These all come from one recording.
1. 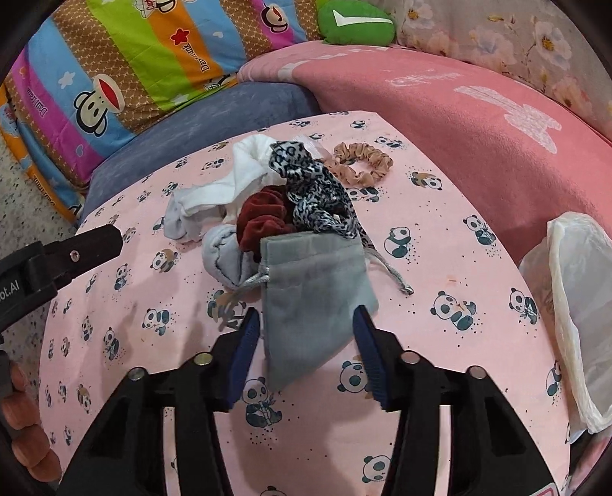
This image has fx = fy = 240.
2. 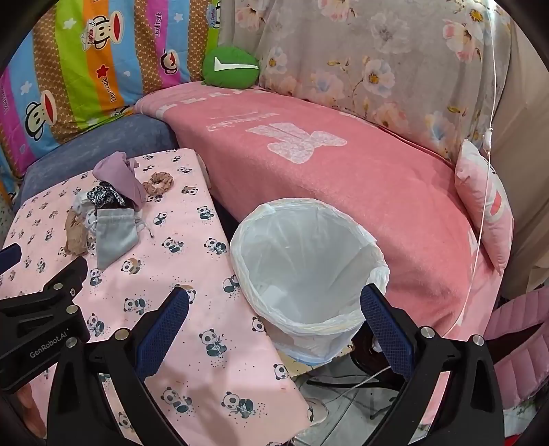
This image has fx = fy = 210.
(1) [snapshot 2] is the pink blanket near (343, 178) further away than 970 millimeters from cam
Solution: No.
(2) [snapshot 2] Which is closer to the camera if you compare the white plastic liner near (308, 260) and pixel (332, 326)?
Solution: Pixel (332, 326).
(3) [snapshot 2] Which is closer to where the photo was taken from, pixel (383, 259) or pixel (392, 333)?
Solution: Pixel (392, 333).
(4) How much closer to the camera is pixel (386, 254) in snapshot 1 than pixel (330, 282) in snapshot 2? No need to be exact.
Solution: 284 millimeters.
